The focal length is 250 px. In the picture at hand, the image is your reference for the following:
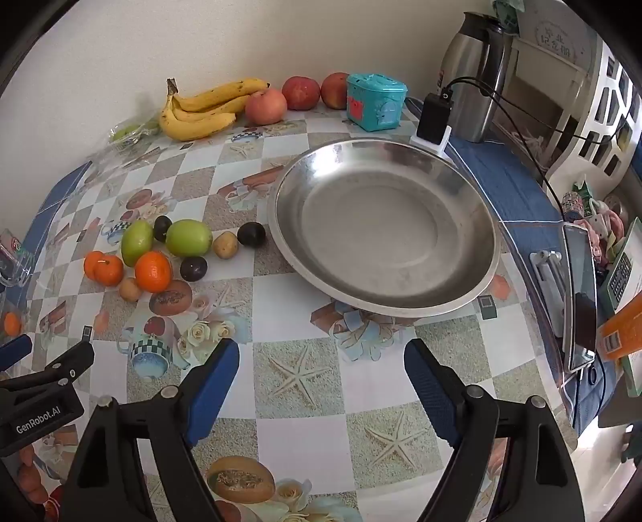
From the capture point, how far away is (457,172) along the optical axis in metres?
0.24

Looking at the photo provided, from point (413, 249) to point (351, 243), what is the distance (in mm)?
62

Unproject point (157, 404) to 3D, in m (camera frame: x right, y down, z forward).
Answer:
(-0.054, 0.043, 0.060)

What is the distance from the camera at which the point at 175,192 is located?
0.28 metres

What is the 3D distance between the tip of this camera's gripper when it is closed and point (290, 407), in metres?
0.07

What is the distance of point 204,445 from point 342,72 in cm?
62.9

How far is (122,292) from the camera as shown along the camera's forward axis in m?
0.19

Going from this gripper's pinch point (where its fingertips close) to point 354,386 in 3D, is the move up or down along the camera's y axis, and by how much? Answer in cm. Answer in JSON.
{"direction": "down", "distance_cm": 4.5}

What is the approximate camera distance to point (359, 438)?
0.15 metres

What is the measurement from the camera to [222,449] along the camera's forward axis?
0.14 metres

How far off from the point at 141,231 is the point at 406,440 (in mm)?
315

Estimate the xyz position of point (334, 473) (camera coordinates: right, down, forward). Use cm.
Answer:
(1.1, 14.1, 13.4)

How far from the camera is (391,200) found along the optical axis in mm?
261

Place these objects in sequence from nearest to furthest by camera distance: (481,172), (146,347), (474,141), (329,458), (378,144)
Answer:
(329,458)
(146,347)
(378,144)
(481,172)
(474,141)

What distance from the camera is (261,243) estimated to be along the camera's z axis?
0.768ft

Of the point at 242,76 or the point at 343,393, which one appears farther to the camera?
the point at 242,76

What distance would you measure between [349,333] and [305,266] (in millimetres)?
62

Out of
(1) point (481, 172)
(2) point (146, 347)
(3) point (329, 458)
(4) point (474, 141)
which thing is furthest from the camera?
(4) point (474, 141)

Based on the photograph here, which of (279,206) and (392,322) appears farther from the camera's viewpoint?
(279,206)

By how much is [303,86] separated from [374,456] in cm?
51.7

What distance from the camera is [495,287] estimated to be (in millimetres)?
204

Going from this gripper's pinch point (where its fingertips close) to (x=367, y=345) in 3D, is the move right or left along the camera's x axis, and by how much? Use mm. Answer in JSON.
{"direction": "right", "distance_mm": 36}

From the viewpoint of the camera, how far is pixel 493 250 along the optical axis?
0.617 feet

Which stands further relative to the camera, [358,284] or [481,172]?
[481,172]

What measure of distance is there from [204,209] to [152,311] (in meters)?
0.13

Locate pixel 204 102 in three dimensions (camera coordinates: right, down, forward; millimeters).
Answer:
(-219, -329, 344)

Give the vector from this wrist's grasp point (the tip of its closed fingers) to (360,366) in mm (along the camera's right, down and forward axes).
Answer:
(30, 32, 47)
